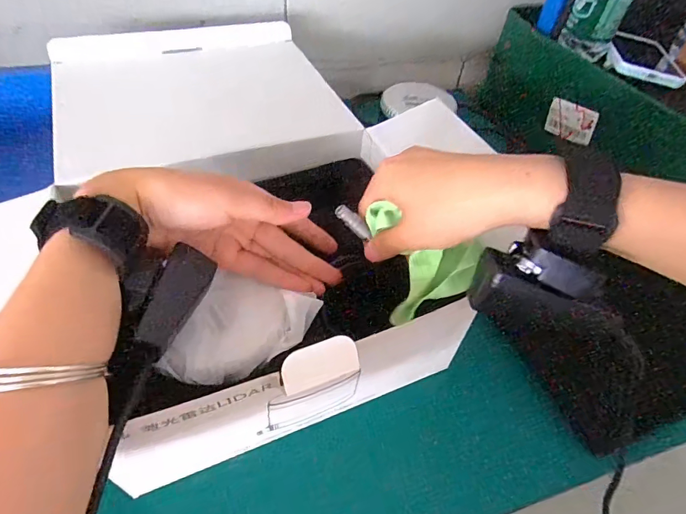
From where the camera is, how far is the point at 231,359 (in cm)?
27.2

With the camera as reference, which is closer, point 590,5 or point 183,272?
point 183,272

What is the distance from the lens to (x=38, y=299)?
202 mm

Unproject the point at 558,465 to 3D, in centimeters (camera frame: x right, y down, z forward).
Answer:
(18.6, 18.1, 36.7)

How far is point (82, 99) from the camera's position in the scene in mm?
402

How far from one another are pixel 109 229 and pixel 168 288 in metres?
0.048

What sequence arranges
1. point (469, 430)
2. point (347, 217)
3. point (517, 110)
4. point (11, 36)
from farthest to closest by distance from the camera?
1. point (517, 110)
2. point (11, 36)
3. point (469, 430)
4. point (347, 217)

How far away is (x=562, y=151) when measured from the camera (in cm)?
57.4

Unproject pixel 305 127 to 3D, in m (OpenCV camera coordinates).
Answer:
(-0.037, -0.129, 0.421)

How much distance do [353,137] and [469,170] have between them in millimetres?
211

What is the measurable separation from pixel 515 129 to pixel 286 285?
0.494 metres

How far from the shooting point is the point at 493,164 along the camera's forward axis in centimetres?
22.4

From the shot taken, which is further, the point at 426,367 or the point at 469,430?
the point at 469,430

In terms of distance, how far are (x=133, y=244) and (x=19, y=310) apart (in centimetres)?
6.5

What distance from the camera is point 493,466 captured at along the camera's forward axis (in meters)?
0.398

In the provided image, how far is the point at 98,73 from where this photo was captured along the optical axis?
43.4 cm

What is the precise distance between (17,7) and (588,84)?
26.65 inches

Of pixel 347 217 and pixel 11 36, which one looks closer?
pixel 347 217

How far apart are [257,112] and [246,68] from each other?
0.252 feet

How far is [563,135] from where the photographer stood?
22.36 inches

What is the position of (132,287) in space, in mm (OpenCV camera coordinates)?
(-120, 17, 242)

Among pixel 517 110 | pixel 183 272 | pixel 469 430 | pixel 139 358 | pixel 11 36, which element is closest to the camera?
pixel 139 358

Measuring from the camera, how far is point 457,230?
239 millimetres
